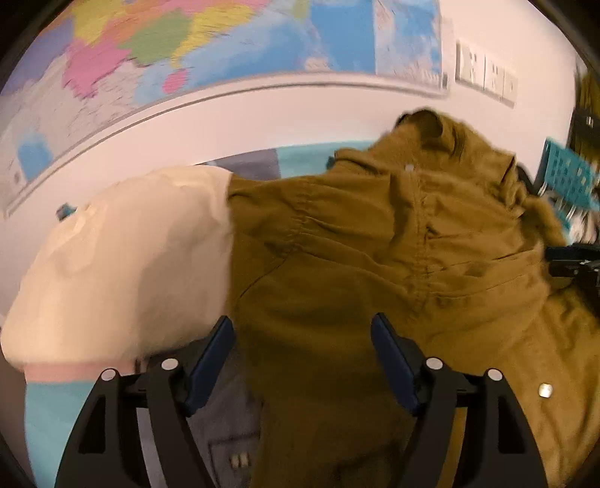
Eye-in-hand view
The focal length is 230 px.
Which lies at a shorter distance from the camera: the spot at column 191, row 420 or the spot at column 197, row 101? Answer in a sentence.

That would be the spot at column 191, row 420.

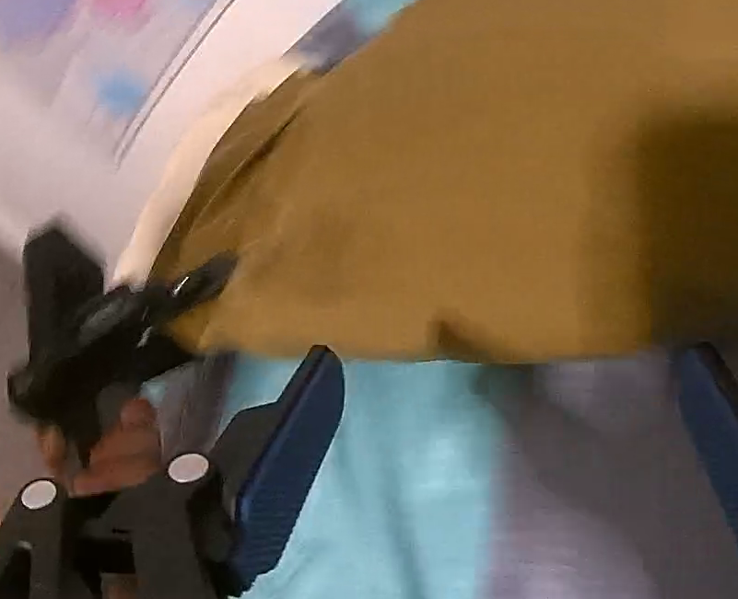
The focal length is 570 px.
Which lies at a shorter distance from the camera: the spot at column 231, row 54 or the spot at column 285, row 495? Answer in a sentence.

That would be the spot at column 285, row 495.

